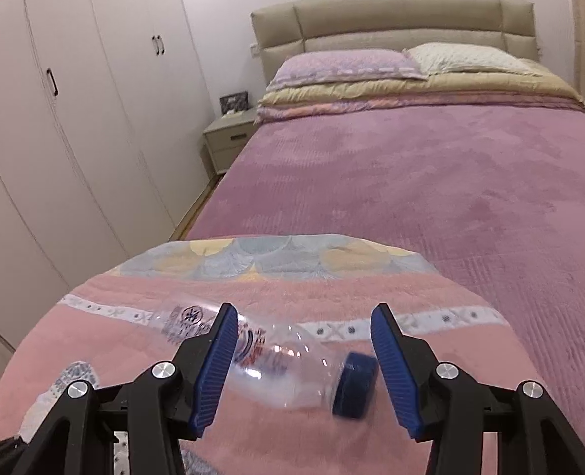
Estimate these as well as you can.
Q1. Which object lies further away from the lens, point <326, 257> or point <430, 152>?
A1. Point <430, 152>

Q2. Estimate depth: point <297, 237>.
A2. 30.6 centimeters

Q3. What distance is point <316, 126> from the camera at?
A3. 115.5 centimeters

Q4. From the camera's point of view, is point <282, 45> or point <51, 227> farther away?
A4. Point <282, 45>

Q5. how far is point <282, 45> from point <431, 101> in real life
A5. 102.2 centimeters

